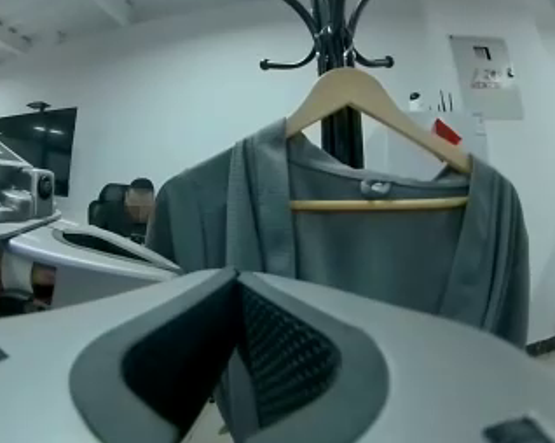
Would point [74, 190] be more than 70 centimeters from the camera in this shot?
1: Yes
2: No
1
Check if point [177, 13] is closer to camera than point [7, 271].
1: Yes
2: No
2
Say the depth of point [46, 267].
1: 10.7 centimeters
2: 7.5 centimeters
1
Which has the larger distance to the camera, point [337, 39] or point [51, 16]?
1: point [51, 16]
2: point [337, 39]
1
